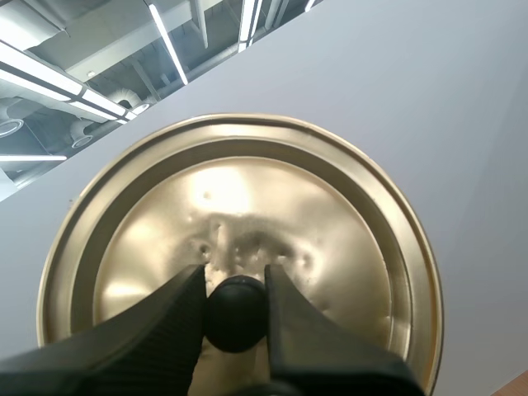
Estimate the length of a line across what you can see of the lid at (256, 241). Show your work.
Physical size ≈ 15.9 cm
Endpoints: (67, 218), (434, 264)
Apparent size = √((434 - 67)² + (264 - 218)²) = 370 px
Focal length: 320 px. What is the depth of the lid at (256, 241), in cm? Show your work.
Distance = focal length · physical size / apparent size = 320 · 15.9 / 370 = 13.8 cm
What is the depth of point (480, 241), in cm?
57.6
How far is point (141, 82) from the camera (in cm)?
271.1
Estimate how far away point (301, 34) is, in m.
0.539
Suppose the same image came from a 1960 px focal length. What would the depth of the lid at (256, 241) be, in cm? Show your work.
Distance = focal length · physical size / apparent size = 1960 · 15.9 / 370 = 84.2 cm
